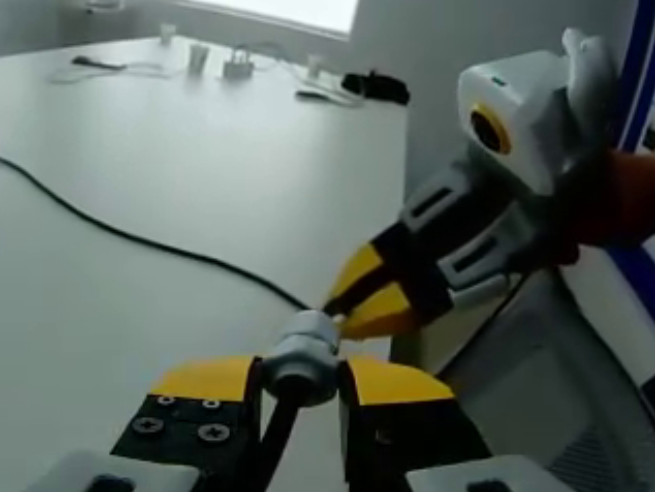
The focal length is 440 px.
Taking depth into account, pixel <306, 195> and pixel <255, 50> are one thousand seven hundred twenty-three millimetres apart.
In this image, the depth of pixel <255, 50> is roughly two thousand one hundred sixteen millimetres.
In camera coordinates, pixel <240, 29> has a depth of two thousand three hundred twenty-one millimetres.
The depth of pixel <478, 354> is three hundred twenty-eight millimetres.
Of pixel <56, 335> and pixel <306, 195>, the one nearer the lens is pixel <56, 335>.
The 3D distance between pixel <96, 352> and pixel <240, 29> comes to two thousand four hundred thirty-seven millimetres.
